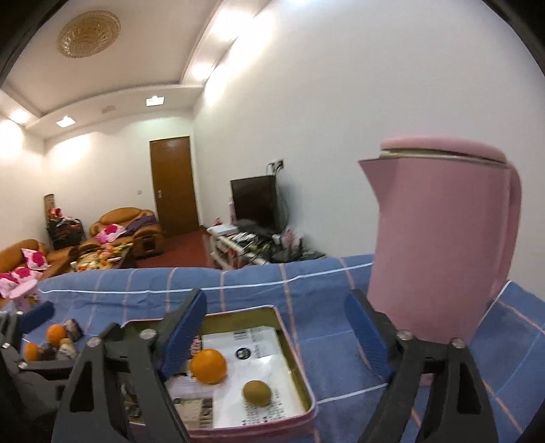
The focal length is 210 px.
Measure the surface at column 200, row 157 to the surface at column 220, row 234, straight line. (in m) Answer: 2.30m
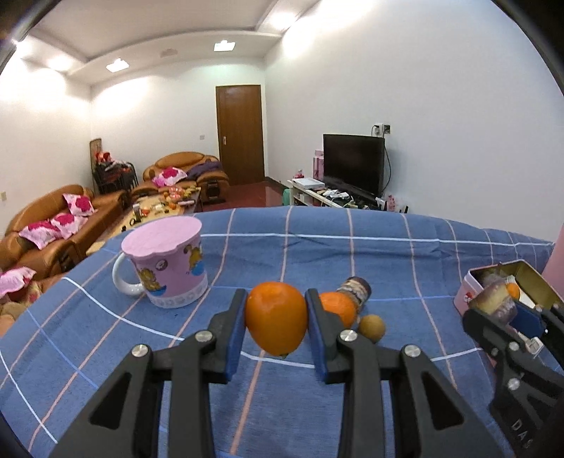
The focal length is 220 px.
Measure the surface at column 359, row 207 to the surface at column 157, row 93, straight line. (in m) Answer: 4.05m
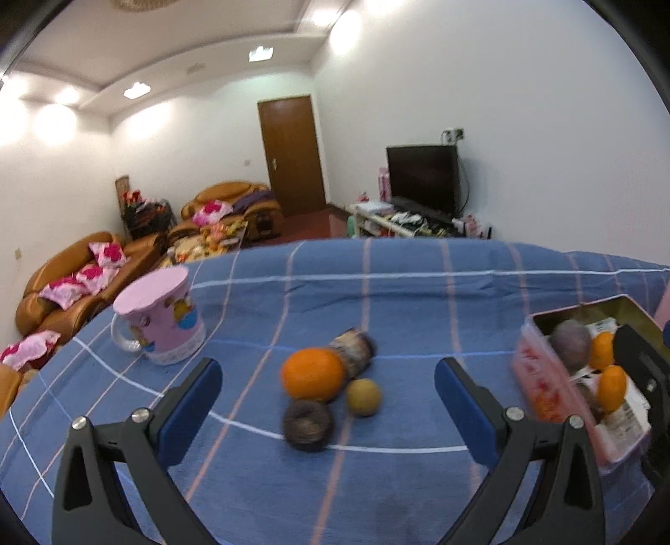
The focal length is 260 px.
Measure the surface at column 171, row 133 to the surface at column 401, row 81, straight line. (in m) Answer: 3.55m
